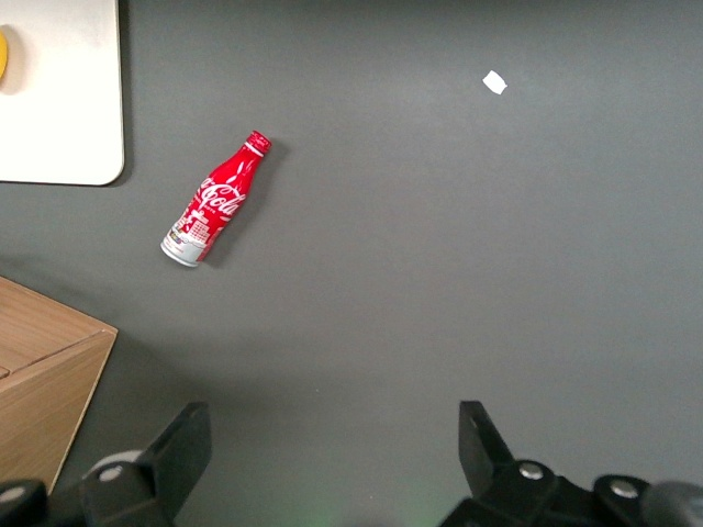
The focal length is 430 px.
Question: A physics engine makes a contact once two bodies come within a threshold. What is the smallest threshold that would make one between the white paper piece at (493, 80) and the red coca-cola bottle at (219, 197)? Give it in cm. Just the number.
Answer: 29

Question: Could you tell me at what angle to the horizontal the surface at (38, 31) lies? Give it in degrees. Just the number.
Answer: 1

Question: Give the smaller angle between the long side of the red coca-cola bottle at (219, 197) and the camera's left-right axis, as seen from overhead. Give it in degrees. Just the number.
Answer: 53

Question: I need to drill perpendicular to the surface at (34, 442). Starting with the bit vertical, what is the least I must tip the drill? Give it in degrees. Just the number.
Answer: 87

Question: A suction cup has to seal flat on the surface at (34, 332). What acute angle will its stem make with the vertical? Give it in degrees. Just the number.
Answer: 89

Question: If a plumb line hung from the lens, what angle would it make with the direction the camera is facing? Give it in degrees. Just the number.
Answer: 7

